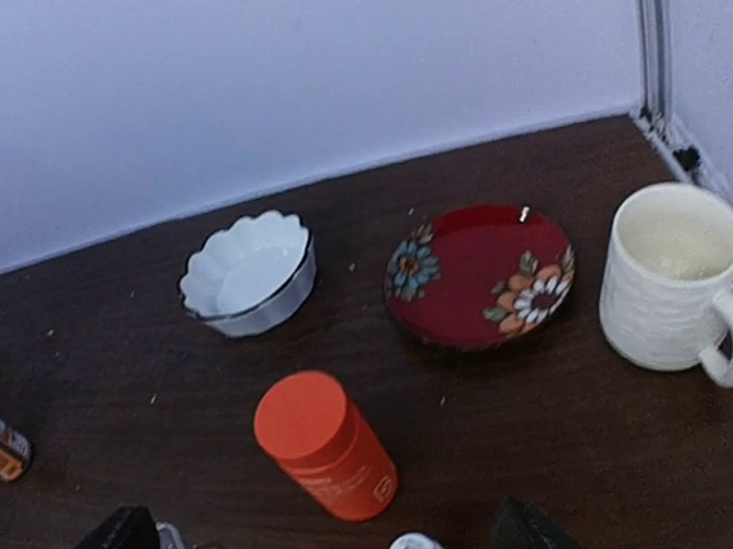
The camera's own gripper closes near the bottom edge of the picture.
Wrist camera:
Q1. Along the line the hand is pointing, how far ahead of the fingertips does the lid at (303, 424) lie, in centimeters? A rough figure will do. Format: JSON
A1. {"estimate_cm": 13}

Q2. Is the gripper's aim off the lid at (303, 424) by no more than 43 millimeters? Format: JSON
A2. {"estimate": false}

